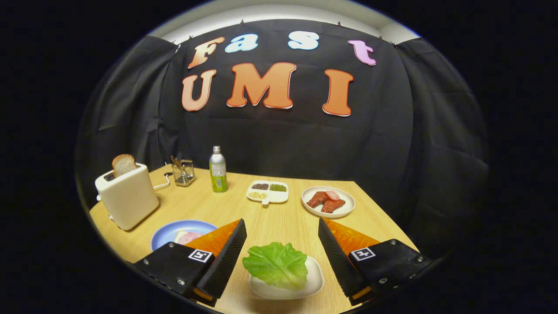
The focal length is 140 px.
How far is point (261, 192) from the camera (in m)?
0.515
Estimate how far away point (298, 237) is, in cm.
31.6
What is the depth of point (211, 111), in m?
0.700
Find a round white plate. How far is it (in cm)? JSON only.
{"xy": [341, 212], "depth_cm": 41.6}
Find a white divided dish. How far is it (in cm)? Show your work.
Pixel: (276, 196)
Endpoints: (247, 191), (288, 194)
Apparent size = √((288 - 247)² + (194 - 191)²) = 41 px
Physical size ≈ 15.5 cm
Depth = focal length · physical size / apparent size = 140 · 15.5 / 41 = 52.9 cm
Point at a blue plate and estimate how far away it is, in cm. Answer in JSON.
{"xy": [192, 226], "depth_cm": 27.1}
